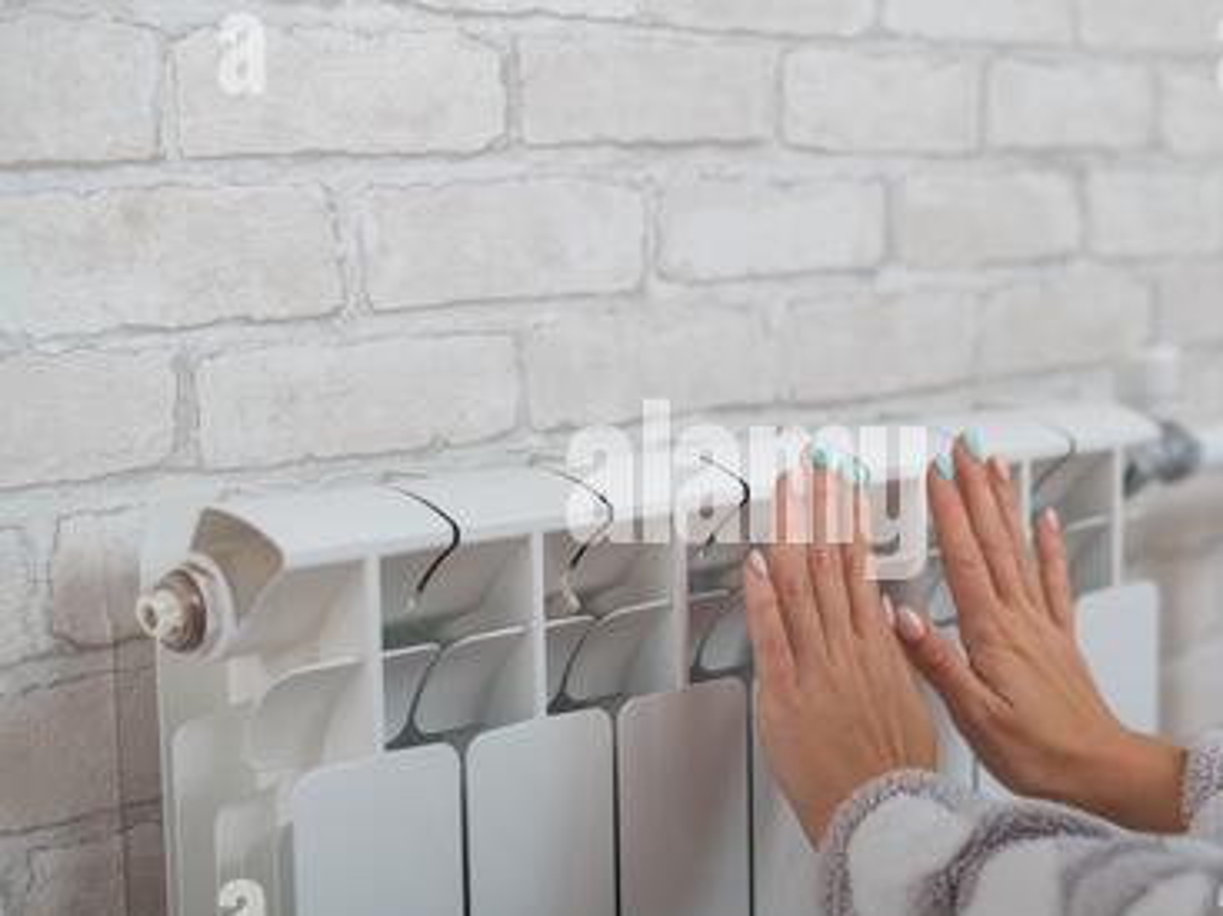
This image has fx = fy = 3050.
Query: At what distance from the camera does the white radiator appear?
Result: 1.50 metres
